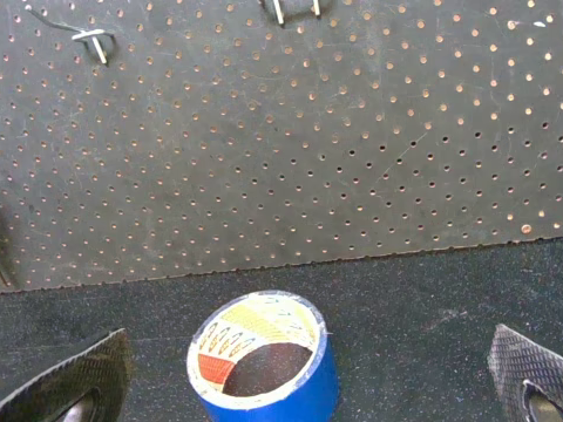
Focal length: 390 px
Q: Is the blue tape roll at pixel (264, 356) in front of the spot at (24, 156), as seen from the camera?
A: yes
Q: Taking depth into account, what's the distance between the blue tape roll at pixel (264, 356) and the spot at (212, 181)? I need it in cm. Reply in plain English.
A: Approximately 16.1 cm.
Q: Which one is less deep in the scene, the spot at (249, 26) or the spot at (15, 254)? Reply in plain English.
A: Pretty sure it's the spot at (249, 26).
Q: What's the distance from my viewpoint to the spot at (201, 406)? I need it in cm. Reply in plain English.
A: Somewhere near 26.7 cm.
Q: Give me the range from the camera to the spot at (480, 227). I need it in cm. Reply in plain English.
A: 32.4 cm.
Q: In terms of distance to the camera, which is greater: the spot at (317, 48) or the spot at (212, 181)? Reply in plain English.
A: It's the spot at (212, 181).
Q: how far between the spot at (480, 227) and the spot at (201, 406)
I need it in cm. Reply in plain English.
A: It's about 26.5 cm.
